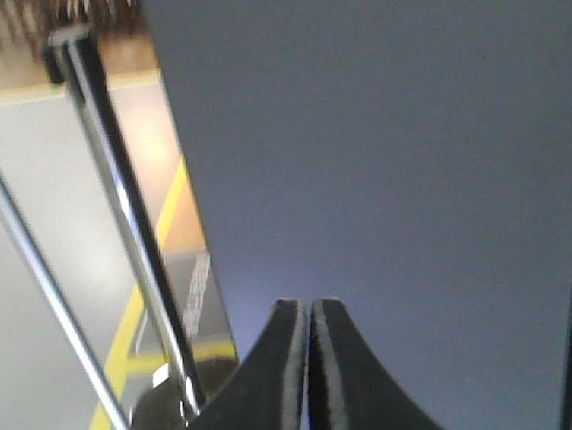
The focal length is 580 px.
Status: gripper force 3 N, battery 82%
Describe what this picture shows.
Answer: A large, plain blue-grey surface fills most of a blurry view, with shiny metal poles and a yellow-striped floor on the left and dark gripper fingers at the bottom.
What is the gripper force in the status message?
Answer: 3 N
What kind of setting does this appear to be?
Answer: It looks like an indoor space with a pale floor that has striped markings.
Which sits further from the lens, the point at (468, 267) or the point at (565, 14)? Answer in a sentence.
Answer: For the point at (565, 14) versus the point at (468, 267), the deeper object is the point at (468, 267).
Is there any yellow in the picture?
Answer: Yes, there is some yellow in the picture.
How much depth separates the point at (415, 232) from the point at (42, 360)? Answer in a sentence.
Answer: Seen from the camera, the point at (42, 360) lies further off than the point at (415, 232) by about 1068 mm.
